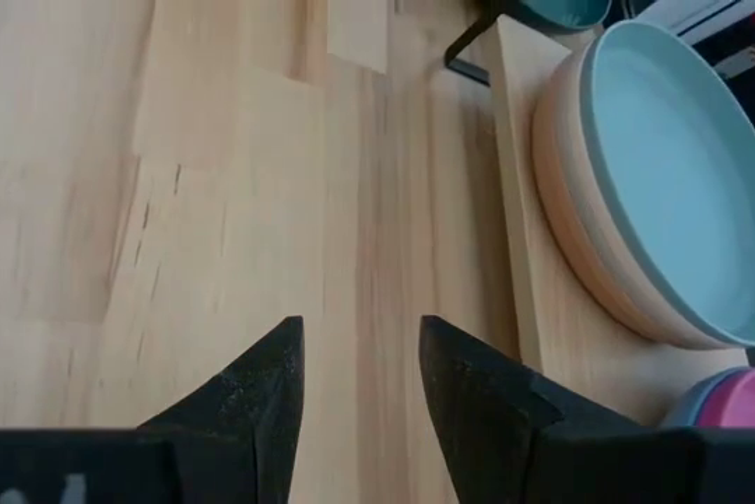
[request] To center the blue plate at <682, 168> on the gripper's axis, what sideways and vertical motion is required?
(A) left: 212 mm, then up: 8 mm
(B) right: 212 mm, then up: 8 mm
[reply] (B) right: 212 mm, then up: 8 mm
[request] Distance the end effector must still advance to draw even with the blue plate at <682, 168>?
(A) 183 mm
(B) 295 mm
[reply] (A) 183 mm
